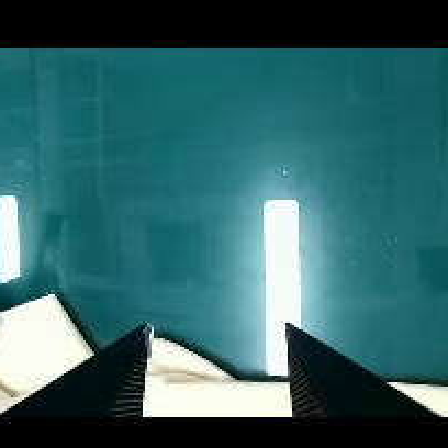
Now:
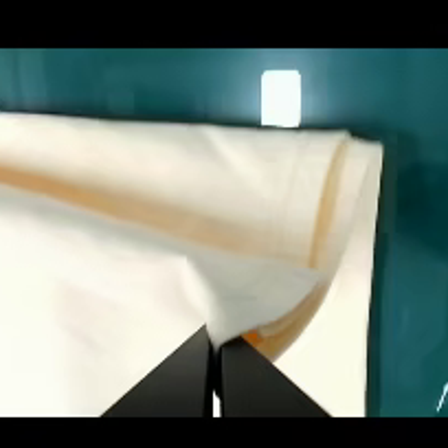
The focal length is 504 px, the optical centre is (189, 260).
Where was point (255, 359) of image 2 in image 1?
on the gripper
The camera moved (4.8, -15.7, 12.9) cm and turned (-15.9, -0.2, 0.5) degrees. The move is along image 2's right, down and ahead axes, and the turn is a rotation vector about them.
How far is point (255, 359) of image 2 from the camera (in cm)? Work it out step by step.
Match in image 1: it moves with the camera, so can't triangulate
Depth by eye ≈ 13.4 cm
